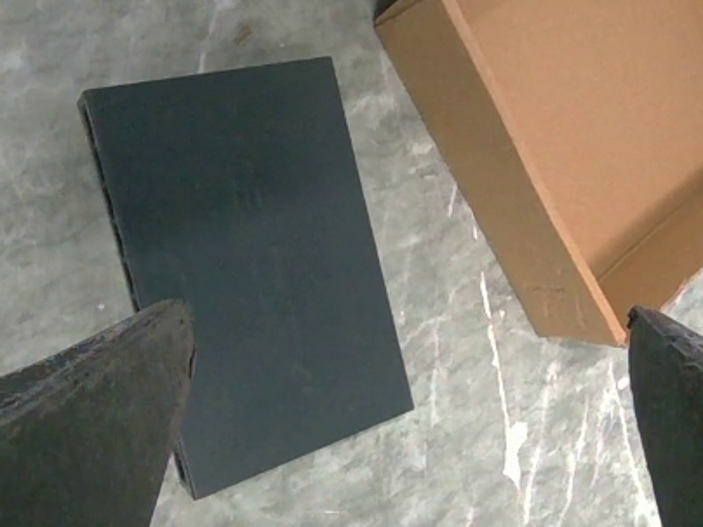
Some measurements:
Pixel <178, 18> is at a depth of 31.7 cm.
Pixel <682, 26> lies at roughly 44.1 cm from the camera.
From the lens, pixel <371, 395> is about 32.8 cm away.
